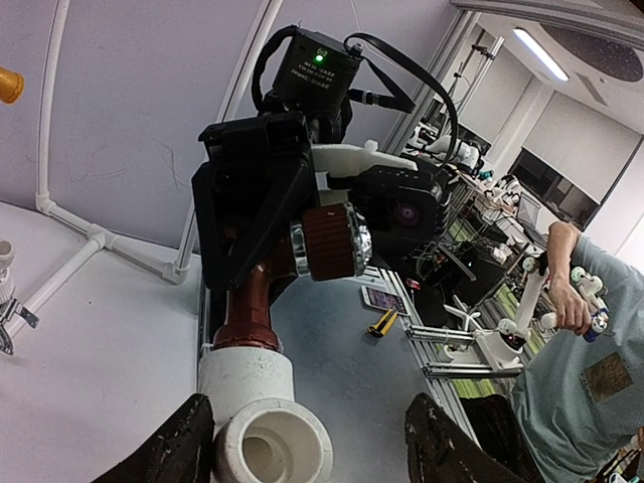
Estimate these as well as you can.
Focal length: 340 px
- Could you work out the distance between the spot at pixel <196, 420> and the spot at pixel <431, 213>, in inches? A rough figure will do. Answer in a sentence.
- From the spot at pixel <196, 420> to the spot at pixel <431, 213> it is 6 in.
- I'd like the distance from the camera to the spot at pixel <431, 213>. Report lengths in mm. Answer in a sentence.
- The z-distance from the camera to the spot at pixel <431, 213> is 175 mm.
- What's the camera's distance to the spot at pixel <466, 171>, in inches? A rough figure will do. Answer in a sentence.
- The distance from the camera to the spot at pixel <466, 171> is 75 in.
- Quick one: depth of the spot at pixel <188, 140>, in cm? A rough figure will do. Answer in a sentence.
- From the viewpoint of this photo, the spot at pixel <188, 140> is 62 cm away.
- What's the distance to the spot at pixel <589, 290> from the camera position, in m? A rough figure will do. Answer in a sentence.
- The camera is separated from the spot at pixel <589, 290> by 0.58 m.
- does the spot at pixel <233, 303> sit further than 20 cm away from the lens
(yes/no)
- no
